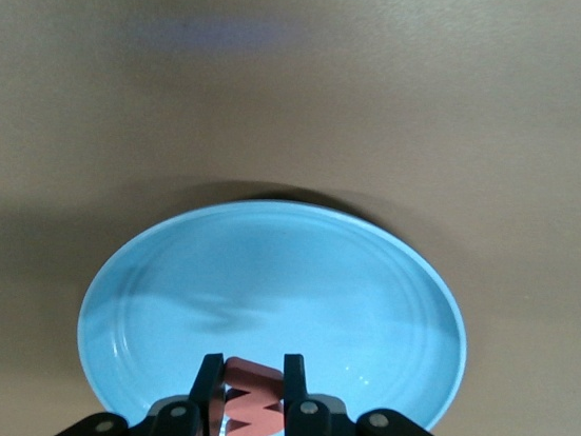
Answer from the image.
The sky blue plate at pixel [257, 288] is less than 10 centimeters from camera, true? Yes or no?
no
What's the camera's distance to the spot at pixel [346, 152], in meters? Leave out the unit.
0.179
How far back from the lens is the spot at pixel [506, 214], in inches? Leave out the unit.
7.5
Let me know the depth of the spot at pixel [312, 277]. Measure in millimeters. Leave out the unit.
203
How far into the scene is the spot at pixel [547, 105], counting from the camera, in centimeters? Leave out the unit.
16.9
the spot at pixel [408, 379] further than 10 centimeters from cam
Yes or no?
yes
